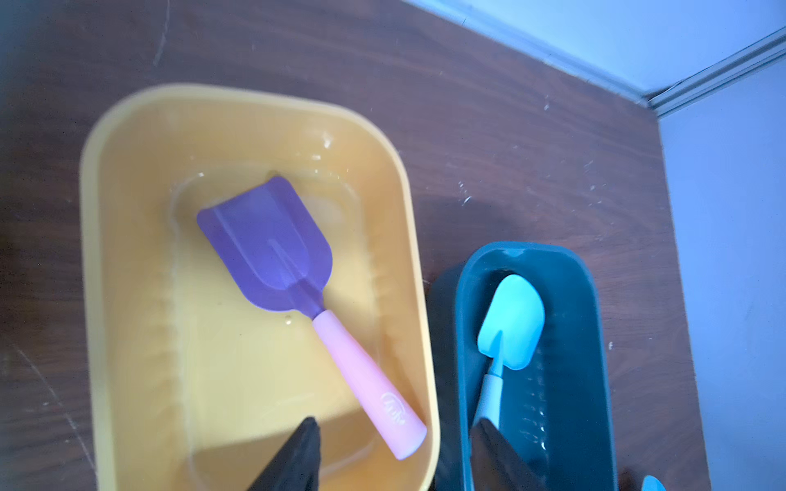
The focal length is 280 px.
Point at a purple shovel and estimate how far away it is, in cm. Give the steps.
Pixel: (272, 251)
Opposite edges: (238, 195), (408, 456)
Size in pixels = sqrt((408 - 238)^2 + (456 - 195)^2) = 311 px
True size ≈ 19.1 cm
Distance from the camera = focal length * true size / size in pixels = 280 * 19.1 / 311 = 17.2 cm
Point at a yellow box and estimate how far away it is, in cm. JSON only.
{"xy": [87, 255], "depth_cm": 12.0}
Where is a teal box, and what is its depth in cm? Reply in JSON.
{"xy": [596, 318], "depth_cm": 26.0}
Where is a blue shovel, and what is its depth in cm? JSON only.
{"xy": [515, 323], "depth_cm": 28.2}
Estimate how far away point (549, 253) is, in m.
0.259
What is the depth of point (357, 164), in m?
0.213
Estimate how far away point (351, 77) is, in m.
0.266
